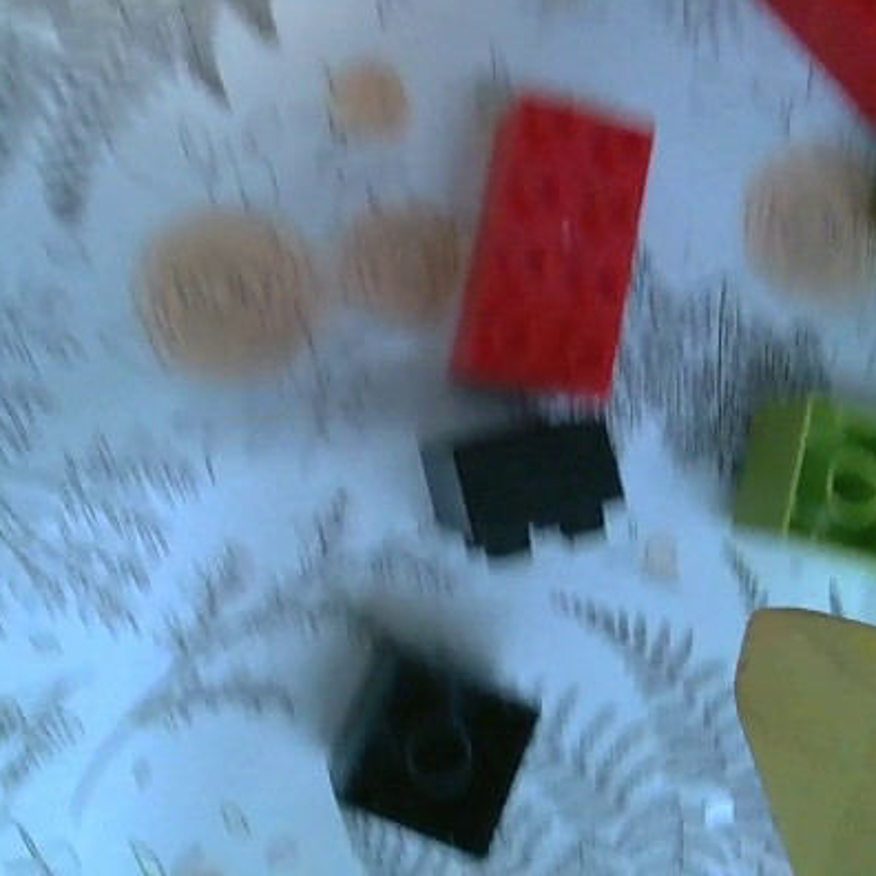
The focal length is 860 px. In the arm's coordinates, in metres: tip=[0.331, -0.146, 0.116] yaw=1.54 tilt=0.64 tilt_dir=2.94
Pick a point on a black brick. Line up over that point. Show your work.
Black brick: pixel (525, 487)
Spot straight below the gripper: (295, 581)
Gap right in the picture ~ 0.042 m
Gap up in the picture ~ 0.019 m
Picture right, in the arm's axes = (cos(yaw), sin(yaw)) = (cos(1.54), sin(1.54)) = (0.031, 1.000)
Picture up, in the arm's axes = (-sin(yaw), cos(yaw)) = (-1.000, 0.031)
Move = gap right * picture right + gap up * picture up = 0.042 * (0.031, 1.000) + 0.019 * (-1.000, 0.031) = (-0.018, 0.043) m
Goal = tip + move = (0.331, -0.146) + (-0.018, 0.043) = (0.313, -0.103) m
Distance to move = sqrt((-0.018)**2 + 0.043**2) = 0.047 m
Lined up already (within 0.02 m)? 0.047 >= 0.02, so no
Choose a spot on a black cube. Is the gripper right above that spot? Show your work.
Black cube: pixel (436, 744)
Spot straight below the gripper: (295, 581)
Gap right in the picture ~ 0.026 m
Gap up in the picture ~ -0.030 m
Picture right, in the arm's axes = (cos(yaw), sin(yaw)) = (cos(1.54), sin(1.54)) = (0.031, 1.000)
Picture up, in the arm's axes = (-sin(yaw), cos(yaw)) = (-1.000, 0.031)
Move = gap right * picture right + gap up * picture up = 0.026 * (0.031, 1.000) + (-0.030) * (-1.000, 0.031) = (0.031, 0.025) m
Goal = tip + move = (0.331, -0.146) + (0.031, 0.025) = (0.362, -0.121) m
Distance to move = sqrt(0.031**2 + 0.025**2) = 0.040 m
Lined up (within 0.02 m)? 0.040 >= 0.02, so no
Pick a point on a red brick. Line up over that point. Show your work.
Red brick: pixel (554, 248)
Spot straight below the gripper: (295, 581)
Gap right in the picture ~ 0.054 m
Gap up in the picture ~ 0.070 m
Picture right, in the arm's axes = (cos(yaw), sin(yaw)) = (cos(1.54), sin(1.54)) = (0.031, 1.000)
Picture up, in the arm's axes = (-sin(yaw), cos(yaw)) = (-1.000, 0.031)
Move = gap right * picture right + gap up * picture up = 0.054 * (0.031, 1.000) + 0.070 * (-1.000, 0.031) = (-0.068, 0.056) m
Goal = tip + move = (0.331, -0.146) + (-0.068, 0.056) = (0.263, -0.090) m
Distance to move = sqrt((-0.068)**2 + 0.056**2) = 0.088 m
Lined up already (within 0.02 m)? 0.088 >= 0.02, so no
